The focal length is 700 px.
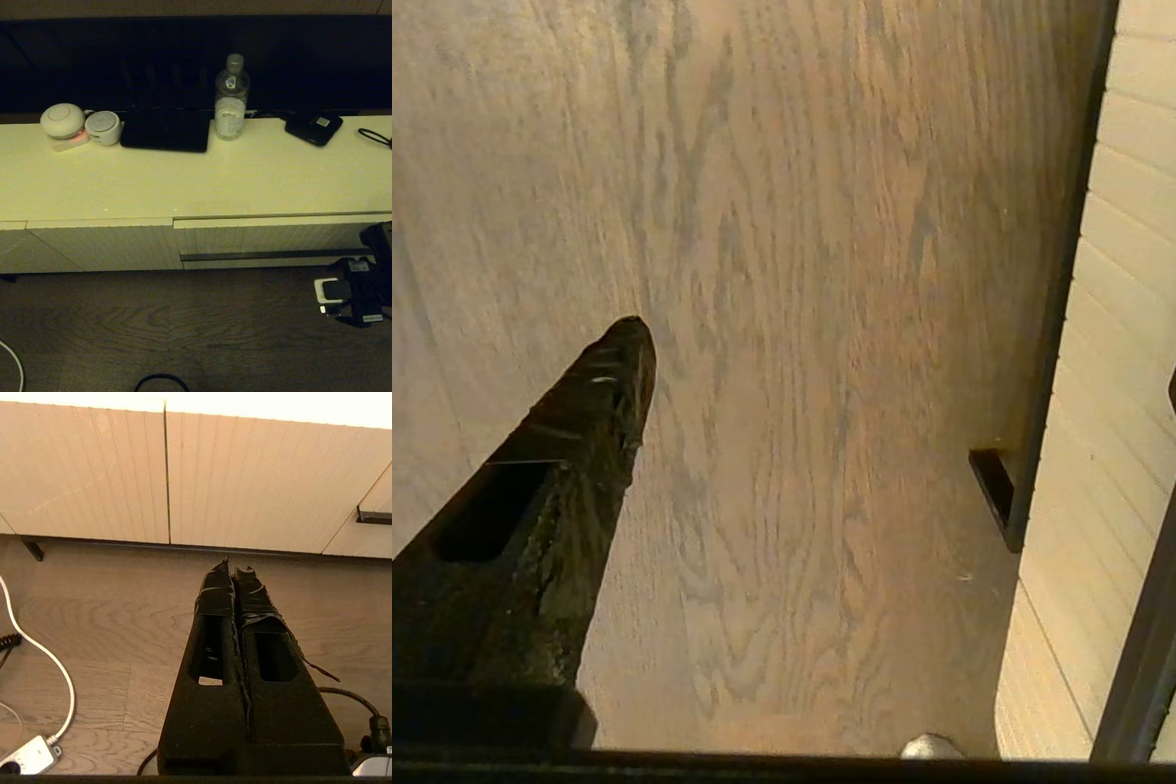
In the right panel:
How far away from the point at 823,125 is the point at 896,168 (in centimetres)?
5.0

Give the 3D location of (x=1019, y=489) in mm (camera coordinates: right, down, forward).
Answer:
(141, 58, 408)

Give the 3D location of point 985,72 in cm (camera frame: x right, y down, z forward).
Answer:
(11.4, -18.2, 38.7)

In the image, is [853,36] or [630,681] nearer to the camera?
[853,36]

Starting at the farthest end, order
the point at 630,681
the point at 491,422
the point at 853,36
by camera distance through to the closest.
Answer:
the point at 630,681
the point at 491,422
the point at 853,36

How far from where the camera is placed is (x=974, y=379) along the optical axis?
0.49 meters

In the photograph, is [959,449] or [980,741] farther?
[980,741]

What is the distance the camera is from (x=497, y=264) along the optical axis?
1.401 feet

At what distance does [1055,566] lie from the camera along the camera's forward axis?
1.182 feet

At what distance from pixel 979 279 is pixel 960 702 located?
43.6 centimetres

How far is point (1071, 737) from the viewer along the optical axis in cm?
34.6

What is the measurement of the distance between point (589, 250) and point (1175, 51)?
31.9 centimetres

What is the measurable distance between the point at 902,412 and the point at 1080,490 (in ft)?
0.60

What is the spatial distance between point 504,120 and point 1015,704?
459 millimetres

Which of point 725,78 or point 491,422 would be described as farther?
point 491,422

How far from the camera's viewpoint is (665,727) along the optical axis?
2.125 ft

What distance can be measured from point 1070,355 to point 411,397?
0.40 metres

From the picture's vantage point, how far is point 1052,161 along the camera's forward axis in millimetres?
414

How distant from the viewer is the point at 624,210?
416 millimetres

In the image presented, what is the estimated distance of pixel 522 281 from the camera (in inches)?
17.05

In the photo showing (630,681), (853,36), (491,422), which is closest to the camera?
(853,36)

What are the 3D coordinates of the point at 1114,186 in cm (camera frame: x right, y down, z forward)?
(13.6, -8.6, 27.7)

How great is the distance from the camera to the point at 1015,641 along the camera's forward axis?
43.2 centimetres
